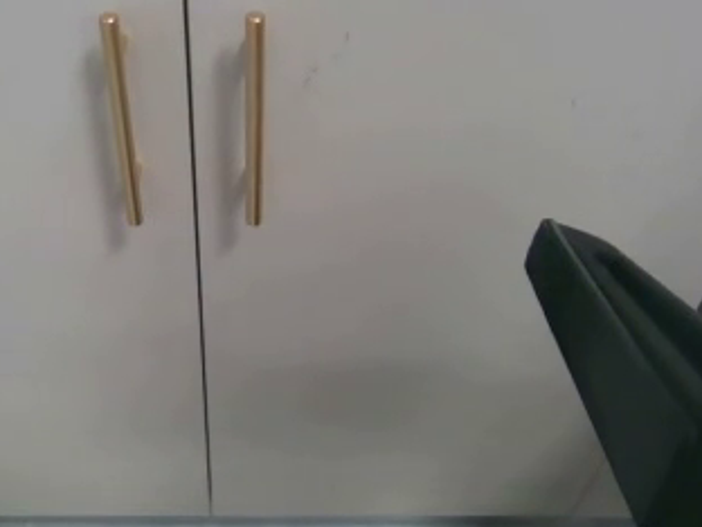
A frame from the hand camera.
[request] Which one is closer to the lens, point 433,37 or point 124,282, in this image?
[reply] point 433,37
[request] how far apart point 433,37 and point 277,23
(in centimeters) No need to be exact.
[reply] approx. 8 cm
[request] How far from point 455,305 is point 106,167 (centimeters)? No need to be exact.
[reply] approx. 26 cm
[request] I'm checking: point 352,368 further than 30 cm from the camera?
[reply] yes
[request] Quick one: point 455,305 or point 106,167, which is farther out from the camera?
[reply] point 455,305
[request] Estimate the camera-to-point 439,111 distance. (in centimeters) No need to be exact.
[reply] approx. 44 cm
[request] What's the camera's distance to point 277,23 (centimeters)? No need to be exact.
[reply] approx. 39 cm
